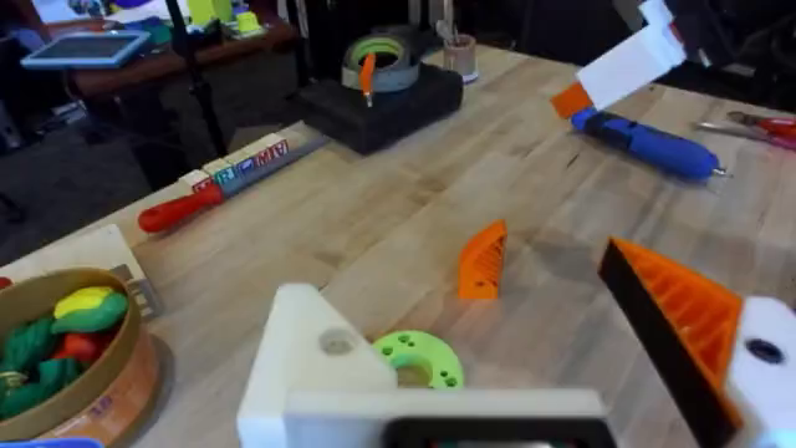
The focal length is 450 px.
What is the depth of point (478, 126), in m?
0.739
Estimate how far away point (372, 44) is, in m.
0.753
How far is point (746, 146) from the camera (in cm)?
66.0
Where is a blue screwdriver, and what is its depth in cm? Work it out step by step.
Position in the image: (675, 154)
Edge pixels: (643, 159), (655, 130)
Size in the image = √((655 - 643)² + (159 - 130)²) = 31 px
True size ≈ 4.2 cm
Depth = focal length × true size / size in the image = 450 × 4.2 / 31 = 61.0 cm
